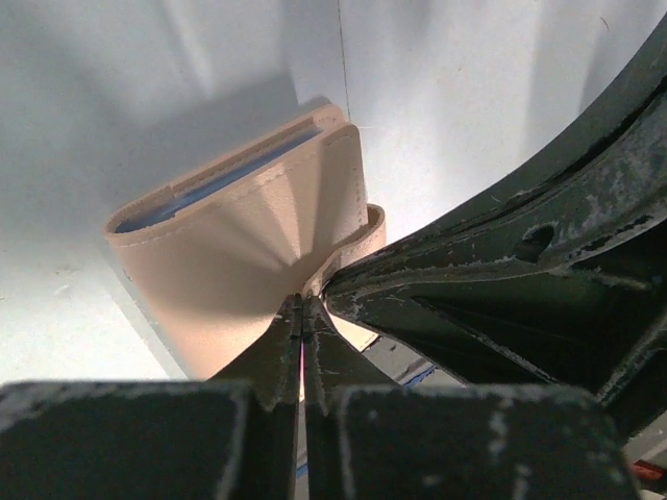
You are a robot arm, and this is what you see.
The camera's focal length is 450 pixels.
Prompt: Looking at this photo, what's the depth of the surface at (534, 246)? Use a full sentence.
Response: Looking through the camera, the surface at (534, 246) is about 0.091 m away.

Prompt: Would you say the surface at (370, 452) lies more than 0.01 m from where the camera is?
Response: Yes

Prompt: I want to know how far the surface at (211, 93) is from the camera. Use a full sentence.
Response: The depth of the surface at (211, 93) is 0.115 m.

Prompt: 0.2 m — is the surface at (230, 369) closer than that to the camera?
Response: Yes

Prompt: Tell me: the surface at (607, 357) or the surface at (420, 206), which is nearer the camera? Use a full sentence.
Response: For the surface at (607, 357) versus the surface at (420, 206), closer to the camera is the surface at (607, 357).

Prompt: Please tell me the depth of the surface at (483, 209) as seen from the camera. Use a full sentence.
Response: The range from the camera to the surface at (483, 209) is 0.115 m.

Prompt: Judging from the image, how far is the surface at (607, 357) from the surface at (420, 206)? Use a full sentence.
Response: distance from the surface at (607, 357) to the surface at (420, 206) is roughly 0.107 m

